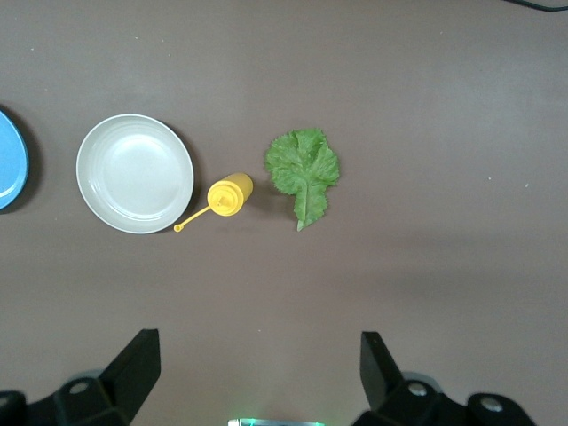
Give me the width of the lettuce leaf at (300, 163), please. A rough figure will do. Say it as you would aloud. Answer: Eleven centimetres
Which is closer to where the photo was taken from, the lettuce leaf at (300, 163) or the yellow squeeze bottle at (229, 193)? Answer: The yellow squeeze bottle
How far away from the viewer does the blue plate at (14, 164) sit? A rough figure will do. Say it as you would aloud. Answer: Fifty-eight centimetres
